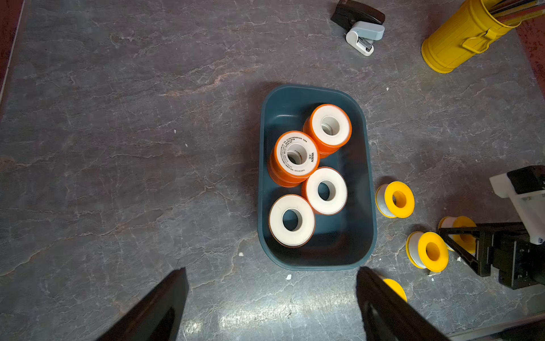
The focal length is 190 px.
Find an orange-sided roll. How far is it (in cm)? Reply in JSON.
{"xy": [328, 126], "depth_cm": 31.8}
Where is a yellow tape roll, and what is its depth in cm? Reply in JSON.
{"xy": [400, 209], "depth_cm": 32.2}
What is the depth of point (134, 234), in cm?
27.0
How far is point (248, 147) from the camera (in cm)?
32.7
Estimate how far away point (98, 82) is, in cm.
31.0
